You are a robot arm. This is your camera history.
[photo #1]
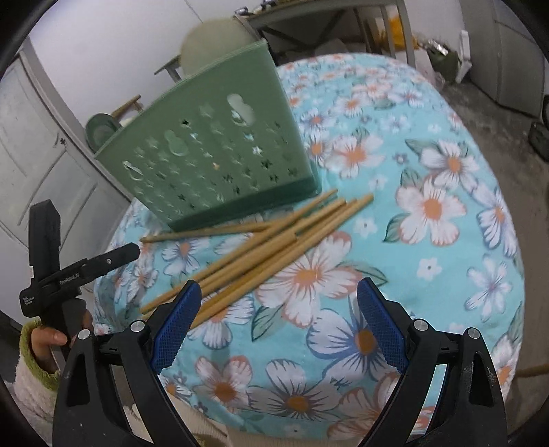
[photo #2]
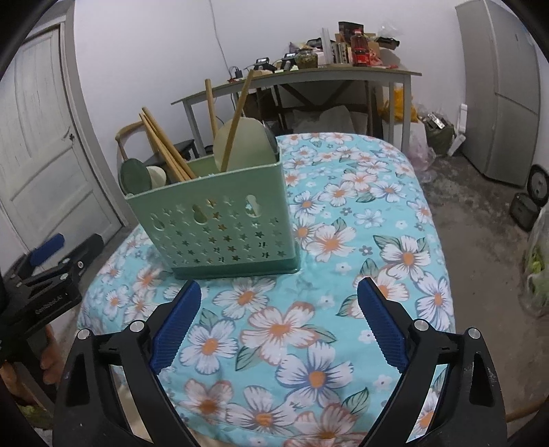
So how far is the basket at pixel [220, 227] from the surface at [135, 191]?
12.6 cm
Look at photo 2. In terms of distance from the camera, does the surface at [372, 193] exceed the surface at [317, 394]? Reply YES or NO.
YES
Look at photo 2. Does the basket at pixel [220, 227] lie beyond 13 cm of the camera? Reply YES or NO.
YES
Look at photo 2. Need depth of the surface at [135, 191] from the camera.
21.7 cm
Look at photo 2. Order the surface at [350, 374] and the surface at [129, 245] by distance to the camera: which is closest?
the surface at [350, 374]
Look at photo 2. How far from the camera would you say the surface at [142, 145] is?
123.7 cm
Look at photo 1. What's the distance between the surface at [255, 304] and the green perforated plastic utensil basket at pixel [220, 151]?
12.3 cm
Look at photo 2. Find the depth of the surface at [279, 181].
18.4 cm
